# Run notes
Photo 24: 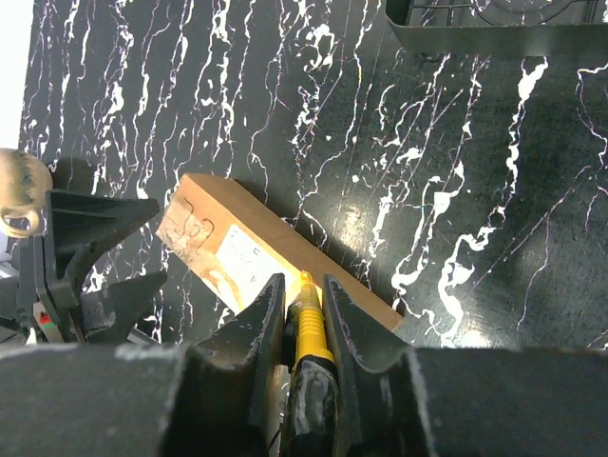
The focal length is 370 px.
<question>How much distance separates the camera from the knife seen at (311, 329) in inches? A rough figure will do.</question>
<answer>It's 4 in away.</answer>
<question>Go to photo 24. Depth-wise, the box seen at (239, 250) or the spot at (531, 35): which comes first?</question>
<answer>The spot at (531, 35) is nearer.</answer>
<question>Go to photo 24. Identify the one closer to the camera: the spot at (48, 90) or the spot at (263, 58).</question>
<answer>Should be the spot at (263, 58).</answer>
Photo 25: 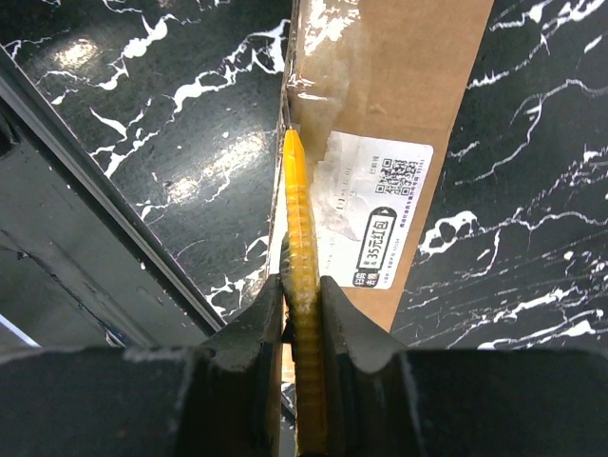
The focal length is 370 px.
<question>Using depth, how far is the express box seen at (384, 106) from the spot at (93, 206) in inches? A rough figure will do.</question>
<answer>It's about 8 in.</answer>
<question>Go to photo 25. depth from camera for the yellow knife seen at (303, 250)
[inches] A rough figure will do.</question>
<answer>Maybe 5 in.</answer>
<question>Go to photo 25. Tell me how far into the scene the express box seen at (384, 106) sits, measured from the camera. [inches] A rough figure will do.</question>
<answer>6 in from the camera.</answer>
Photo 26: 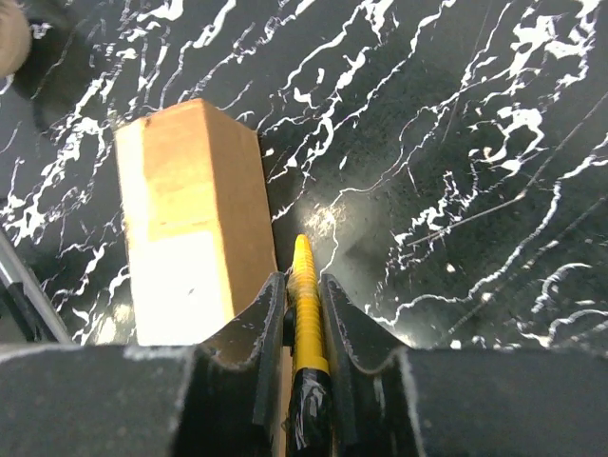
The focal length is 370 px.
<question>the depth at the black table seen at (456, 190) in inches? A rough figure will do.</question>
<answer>Around 9 in.</answer>
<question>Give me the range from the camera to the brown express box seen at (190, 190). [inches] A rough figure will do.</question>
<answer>The camera is 9 in from the brown express box seen at (190, 190).</answer>
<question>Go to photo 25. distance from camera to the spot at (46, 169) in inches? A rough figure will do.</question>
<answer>Around 9 in.</answer>
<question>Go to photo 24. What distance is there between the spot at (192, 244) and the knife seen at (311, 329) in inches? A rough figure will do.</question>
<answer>Approximately 10 in.</answer>
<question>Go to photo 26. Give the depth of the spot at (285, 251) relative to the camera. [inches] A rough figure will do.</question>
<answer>That's 11 in.</answer>
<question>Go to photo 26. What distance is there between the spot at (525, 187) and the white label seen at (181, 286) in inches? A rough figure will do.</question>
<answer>It comes to 9 in.</answer>
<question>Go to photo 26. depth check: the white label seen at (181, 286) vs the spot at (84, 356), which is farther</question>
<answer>The white label seen at (181, 286) is further.</answer>
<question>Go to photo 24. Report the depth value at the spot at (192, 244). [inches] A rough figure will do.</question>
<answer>The camera is 14 in from the spot at (192, 244).</answer>
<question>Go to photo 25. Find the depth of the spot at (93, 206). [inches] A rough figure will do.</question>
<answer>It's about 10 in away.</answer>
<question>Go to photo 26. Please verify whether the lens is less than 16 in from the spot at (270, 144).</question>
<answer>Yes.</answer>
